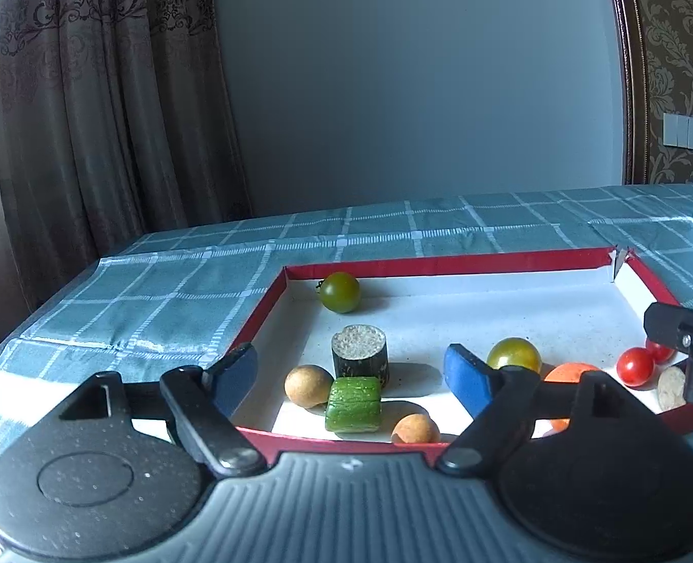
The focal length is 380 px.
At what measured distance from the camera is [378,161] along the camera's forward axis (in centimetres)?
112.1

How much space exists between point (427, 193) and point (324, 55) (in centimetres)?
53.7

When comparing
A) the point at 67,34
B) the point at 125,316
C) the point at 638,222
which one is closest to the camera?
the point at 125,316

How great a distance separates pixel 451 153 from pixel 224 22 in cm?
89.0

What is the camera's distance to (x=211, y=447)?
6.5 cm

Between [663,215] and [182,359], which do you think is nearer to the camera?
[182,359]

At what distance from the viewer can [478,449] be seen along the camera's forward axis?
6.4 cm

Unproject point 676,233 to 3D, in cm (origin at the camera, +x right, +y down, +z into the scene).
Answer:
(44.6, -5.6, 36.4)

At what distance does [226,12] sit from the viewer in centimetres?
101.2

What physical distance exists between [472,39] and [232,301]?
37.71 inches

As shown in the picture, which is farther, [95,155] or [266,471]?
[95,155]

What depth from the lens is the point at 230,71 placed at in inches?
43.83

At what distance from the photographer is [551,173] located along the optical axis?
3.149 feet

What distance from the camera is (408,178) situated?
1.118 metres

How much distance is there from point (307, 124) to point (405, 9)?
47.6 cm

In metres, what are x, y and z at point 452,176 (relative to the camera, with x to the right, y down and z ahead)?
(0.315, -0.309, 1.071)

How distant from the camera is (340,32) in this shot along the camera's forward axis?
0.960m
